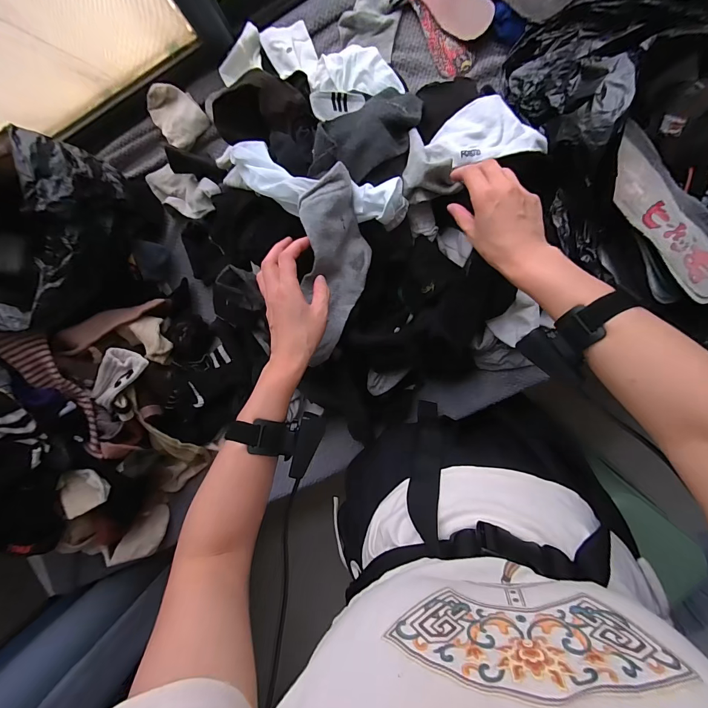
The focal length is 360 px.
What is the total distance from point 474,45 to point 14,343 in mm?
812

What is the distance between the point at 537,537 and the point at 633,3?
62.9cm

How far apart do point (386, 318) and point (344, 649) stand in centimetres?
39.9

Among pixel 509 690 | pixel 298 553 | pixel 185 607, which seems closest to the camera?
pixel 509 690

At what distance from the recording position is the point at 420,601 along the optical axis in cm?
21.5

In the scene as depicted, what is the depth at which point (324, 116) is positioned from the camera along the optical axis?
0.475 m

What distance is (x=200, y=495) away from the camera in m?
0.354

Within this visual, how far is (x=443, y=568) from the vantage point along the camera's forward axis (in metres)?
0.259

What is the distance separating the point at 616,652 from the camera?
170mm

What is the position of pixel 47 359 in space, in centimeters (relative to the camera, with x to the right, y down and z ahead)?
(-44.2, 0.7, 51.5)

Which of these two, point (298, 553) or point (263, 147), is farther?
point (298, 553)

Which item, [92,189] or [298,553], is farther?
[298,553]

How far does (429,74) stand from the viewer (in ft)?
1.868

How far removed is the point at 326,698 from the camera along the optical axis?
18.1cm

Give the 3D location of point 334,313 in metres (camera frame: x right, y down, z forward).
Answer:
(-0.026, -0.054, 0.481)

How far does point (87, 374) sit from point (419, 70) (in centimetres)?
71.7

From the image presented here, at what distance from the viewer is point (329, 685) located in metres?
0.187

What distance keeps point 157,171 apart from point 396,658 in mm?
743

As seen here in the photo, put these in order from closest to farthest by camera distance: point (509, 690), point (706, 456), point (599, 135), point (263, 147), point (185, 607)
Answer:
point (509, 690)
point (706, 456)
point (185, 607)
point (599, 135)
point (263, 147)

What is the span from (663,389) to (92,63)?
835 millimetres

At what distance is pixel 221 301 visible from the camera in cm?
55.5

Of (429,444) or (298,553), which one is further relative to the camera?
(298,553)

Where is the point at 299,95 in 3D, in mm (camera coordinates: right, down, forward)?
(-74, -352, 486)
